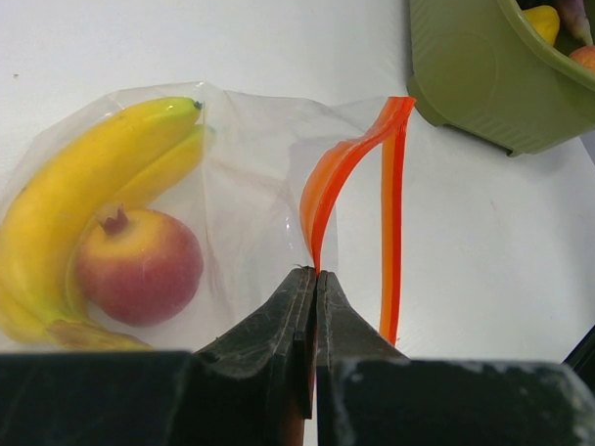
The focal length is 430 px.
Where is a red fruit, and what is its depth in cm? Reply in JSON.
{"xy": [138, 267], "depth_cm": 24.2}
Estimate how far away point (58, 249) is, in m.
0.222
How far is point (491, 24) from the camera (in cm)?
40.2
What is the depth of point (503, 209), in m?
0.560
